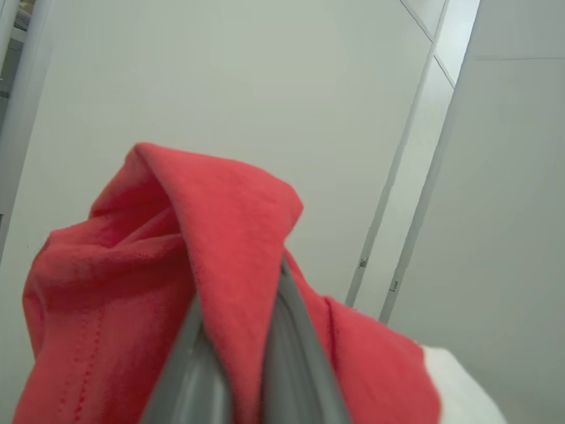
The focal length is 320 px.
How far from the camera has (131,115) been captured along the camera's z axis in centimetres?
47.3

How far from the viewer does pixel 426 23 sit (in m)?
1.01

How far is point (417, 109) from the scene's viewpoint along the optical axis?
42.91 inches

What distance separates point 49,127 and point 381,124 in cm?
90.0

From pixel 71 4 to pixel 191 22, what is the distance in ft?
0.59

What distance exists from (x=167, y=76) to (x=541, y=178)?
95.2 centimetres

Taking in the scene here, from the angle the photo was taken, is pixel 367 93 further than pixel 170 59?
Yes

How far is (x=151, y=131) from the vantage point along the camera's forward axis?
0.50 meters

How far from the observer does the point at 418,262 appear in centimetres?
106.1

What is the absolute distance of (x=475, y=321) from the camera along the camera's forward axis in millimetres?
924

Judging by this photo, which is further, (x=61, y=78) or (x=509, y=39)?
(x=509, y=39)

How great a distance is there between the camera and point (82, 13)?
390 millimetres

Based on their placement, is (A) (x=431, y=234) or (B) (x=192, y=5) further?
(A) (x=431, y=234)

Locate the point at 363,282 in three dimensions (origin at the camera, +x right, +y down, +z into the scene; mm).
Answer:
(301, 265, 1212)

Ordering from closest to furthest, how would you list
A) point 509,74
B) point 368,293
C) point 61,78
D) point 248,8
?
point 61,78, point 248,8, point 509,74, point 368,293

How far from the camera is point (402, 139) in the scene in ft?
3.74

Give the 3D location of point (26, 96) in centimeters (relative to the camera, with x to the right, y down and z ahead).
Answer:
(-33.7, -15.3, 37.0)

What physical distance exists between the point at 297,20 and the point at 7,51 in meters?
0.53

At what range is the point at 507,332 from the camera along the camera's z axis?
2.833 ft

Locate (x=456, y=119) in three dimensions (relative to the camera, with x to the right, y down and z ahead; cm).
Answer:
(53.8, -29.0, 102.0)

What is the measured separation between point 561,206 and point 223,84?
88.0 cm

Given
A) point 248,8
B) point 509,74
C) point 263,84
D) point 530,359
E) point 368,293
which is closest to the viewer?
point 248,8

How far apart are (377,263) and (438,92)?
2.092 feet
